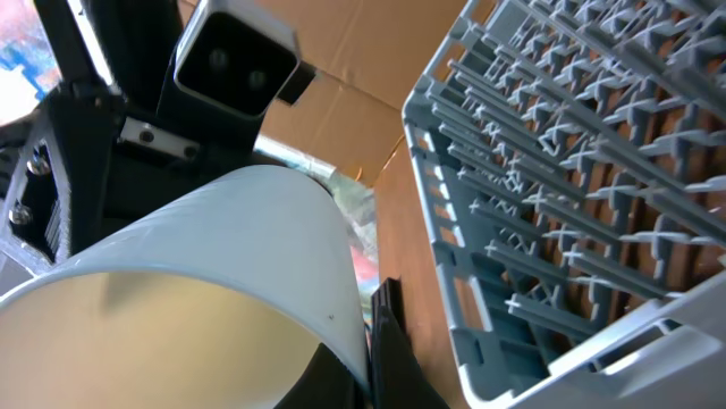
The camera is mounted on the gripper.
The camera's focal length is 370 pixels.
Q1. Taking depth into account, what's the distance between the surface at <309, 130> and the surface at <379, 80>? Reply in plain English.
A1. ~20.8 centimetres

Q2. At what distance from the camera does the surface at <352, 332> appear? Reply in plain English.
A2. 6.9 centimetres.

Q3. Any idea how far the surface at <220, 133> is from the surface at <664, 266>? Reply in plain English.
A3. I get 28.7 centimetres.

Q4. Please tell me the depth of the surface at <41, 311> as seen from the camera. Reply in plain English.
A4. That's 7.2 centimetres.

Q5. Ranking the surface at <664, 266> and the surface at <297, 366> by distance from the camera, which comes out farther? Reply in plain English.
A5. Looks like the surface at <664, 266>.

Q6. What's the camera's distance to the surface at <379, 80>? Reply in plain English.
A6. It's 75.2 centimetres away.

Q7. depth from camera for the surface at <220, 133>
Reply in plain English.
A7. It's roughly 17.7 centimetres from the lens.

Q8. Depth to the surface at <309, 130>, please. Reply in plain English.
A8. Roughly 86.0 centimetres.

